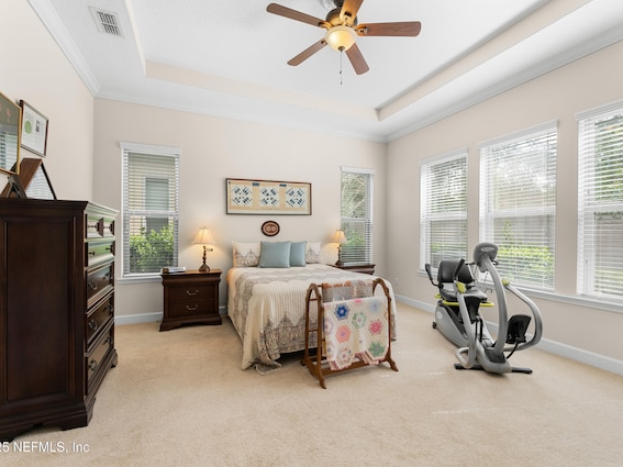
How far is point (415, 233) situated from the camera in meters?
5.05

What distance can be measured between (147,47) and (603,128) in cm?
470

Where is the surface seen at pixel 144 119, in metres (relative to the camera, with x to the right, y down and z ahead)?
(-2.29, -1.57, 4.26)

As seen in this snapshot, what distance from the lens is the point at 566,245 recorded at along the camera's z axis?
2978mm

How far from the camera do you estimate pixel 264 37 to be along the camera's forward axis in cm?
316

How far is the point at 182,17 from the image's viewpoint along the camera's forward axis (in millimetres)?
2870

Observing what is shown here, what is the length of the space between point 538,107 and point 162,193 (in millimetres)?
4835

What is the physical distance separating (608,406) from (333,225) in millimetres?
3965

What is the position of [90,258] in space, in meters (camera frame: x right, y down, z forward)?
(-1.50, 0.17, 2.12)

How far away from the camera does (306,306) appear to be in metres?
2.79

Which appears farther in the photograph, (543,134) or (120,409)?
(543,134)

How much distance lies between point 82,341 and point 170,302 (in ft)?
6.69

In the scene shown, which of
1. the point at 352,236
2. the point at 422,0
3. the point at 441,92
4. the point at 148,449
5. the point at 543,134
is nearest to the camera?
the point at 148,449

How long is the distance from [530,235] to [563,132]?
112cm

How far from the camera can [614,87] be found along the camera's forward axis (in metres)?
2.62

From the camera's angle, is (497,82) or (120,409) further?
(497,82)

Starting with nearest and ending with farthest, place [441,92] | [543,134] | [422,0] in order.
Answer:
[422,0]
[543,134]
[441,92]

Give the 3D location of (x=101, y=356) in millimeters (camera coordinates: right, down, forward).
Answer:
(-1610, 948, 2393)

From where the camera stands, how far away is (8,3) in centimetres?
208

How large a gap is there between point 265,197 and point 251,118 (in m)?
1.26

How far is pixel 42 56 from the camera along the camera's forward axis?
101 inches

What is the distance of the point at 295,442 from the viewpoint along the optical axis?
1773mm

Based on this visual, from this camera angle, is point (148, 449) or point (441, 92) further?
point (441, 92)
